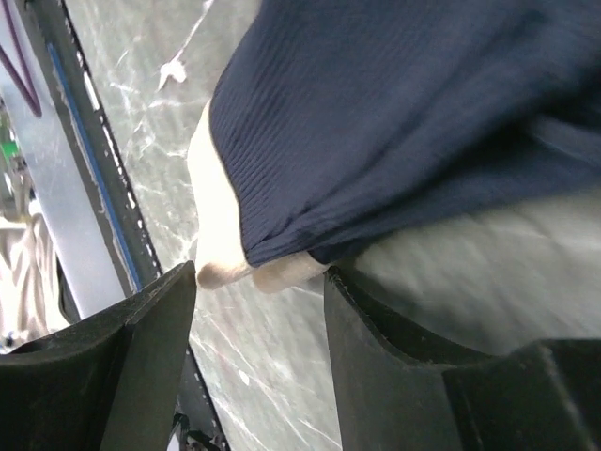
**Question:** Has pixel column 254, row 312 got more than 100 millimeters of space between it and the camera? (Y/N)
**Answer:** Y

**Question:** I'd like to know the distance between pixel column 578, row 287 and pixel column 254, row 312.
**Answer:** ~147 millimeters

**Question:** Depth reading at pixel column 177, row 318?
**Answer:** ~120 millimeters

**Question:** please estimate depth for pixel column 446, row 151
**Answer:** ~83 millimeters

